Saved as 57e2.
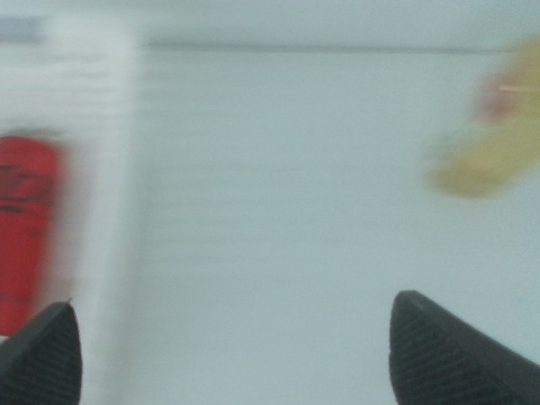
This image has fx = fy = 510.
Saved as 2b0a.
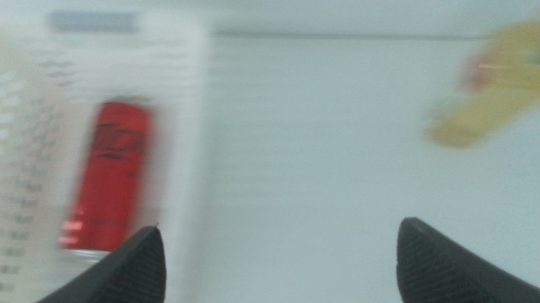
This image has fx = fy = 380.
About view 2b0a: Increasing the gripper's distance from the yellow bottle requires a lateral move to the left.
